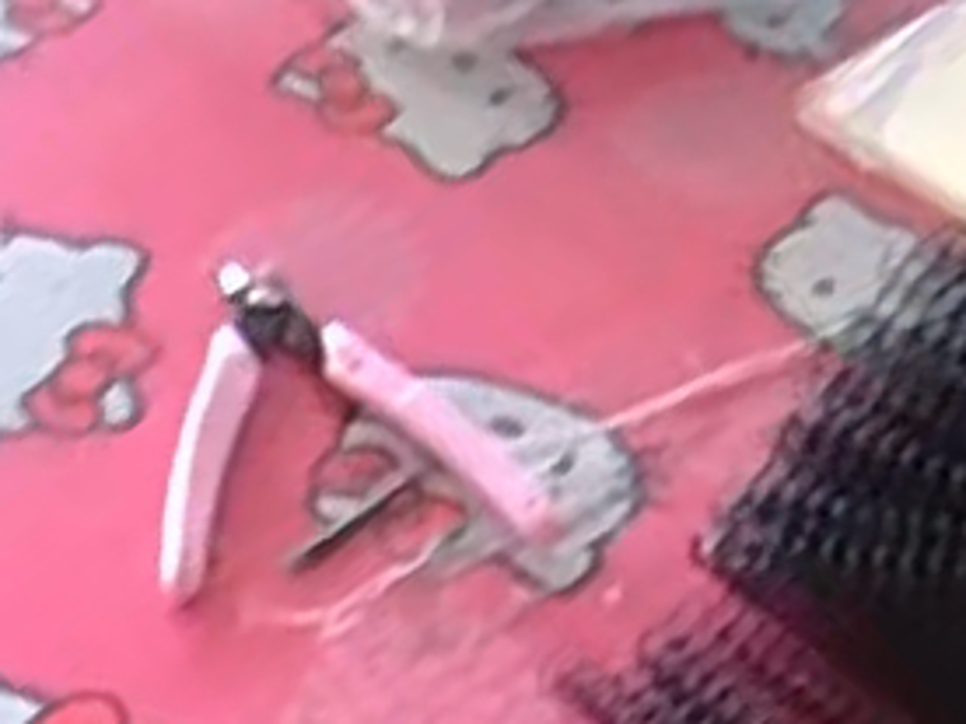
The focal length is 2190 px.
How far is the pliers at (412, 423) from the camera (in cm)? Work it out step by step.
Edge pixels: (162, 514), (557, 514)
Real size across the view ≈ 10.5 cm
Size in the image = 557 − 162 = 395 px
Depth = focal length × real size ÷ size in the image = 2190 × 10.5 ÷ 395 = 58.2 cm
